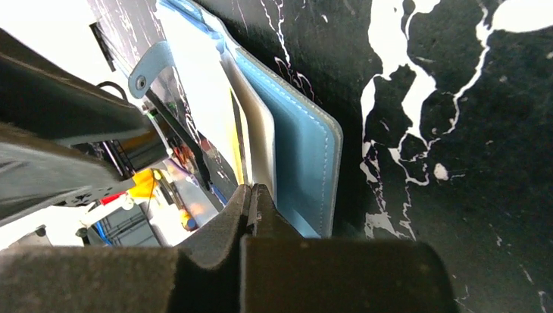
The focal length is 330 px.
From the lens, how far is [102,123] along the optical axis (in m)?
0.159

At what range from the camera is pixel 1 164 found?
130 millimetres

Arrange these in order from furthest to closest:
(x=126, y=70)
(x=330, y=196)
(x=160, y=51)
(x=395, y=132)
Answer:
(x=126, y=70) → (x=160, y=51) → (x=330, y=196) → (x=395, y=132)

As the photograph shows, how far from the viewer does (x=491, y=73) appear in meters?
0.062

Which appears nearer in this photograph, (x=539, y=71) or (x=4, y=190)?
(x=539, y=71)

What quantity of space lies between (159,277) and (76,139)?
16.4 centimetres

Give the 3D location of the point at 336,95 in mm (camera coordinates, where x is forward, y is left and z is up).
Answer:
(103, -19, 19)

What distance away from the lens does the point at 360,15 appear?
0.080 meters

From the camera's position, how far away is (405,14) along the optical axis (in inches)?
2.76

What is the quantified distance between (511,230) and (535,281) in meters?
0.014

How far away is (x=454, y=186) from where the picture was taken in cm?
8.2

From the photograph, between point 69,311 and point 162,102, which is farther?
point 162,102

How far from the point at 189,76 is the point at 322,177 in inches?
5.05

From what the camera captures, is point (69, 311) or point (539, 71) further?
point (539, 71)

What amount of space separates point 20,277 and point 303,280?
27mm

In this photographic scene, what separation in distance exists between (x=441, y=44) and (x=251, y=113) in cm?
7.5

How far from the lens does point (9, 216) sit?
0.142 metres

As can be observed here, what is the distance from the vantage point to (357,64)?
89 millimetres

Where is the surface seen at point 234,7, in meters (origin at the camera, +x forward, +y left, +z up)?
(0.129, 0.017, 0.059)

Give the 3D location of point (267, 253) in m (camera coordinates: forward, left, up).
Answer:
(0.033, 0.001, -0.010)

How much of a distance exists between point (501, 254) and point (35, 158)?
0.525 ft

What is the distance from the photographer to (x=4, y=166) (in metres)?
0.130

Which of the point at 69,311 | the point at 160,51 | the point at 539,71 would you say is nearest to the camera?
the point at 69,311
